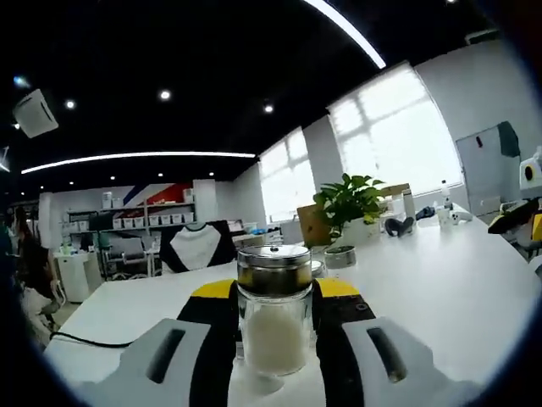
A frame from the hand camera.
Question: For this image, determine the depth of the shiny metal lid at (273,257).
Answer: 9.0 cm

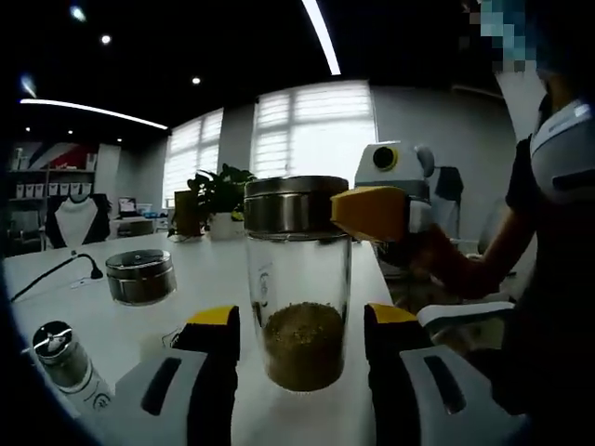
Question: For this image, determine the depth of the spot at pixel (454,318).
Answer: 28.1 cm

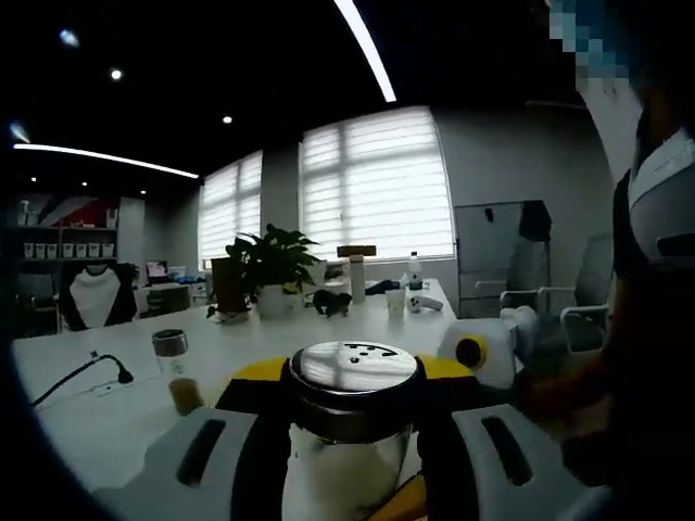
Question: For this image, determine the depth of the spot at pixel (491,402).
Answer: 5.5 cm

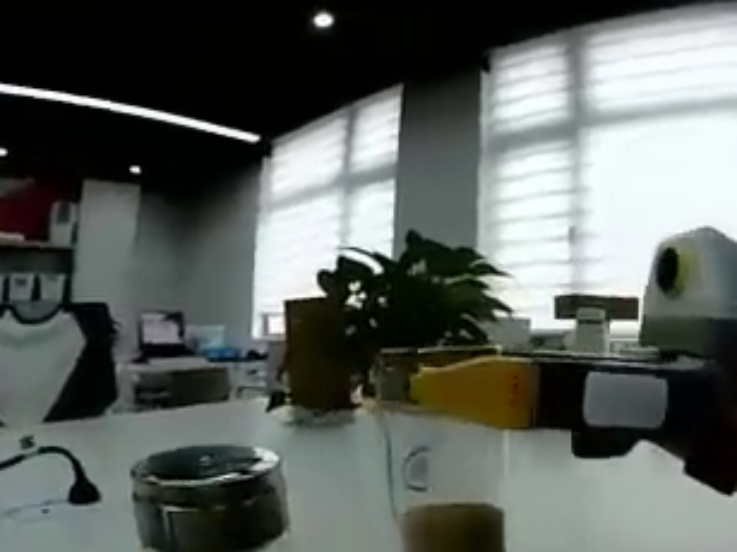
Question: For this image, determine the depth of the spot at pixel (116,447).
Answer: 69.7 cm

